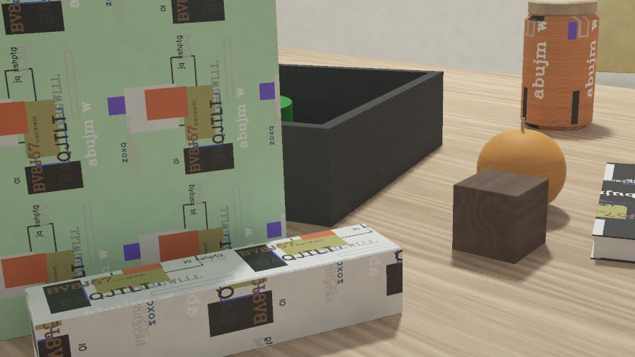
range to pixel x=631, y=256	51.7 cm
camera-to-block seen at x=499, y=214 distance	51.8 cm
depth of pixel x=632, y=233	52.0 cm
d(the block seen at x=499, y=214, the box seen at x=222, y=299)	20.3 cm
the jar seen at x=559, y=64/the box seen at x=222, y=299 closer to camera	the box
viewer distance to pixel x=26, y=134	41.7 cm
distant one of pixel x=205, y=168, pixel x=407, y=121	pixel x=407, y=121
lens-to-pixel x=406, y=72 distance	80.4 cm
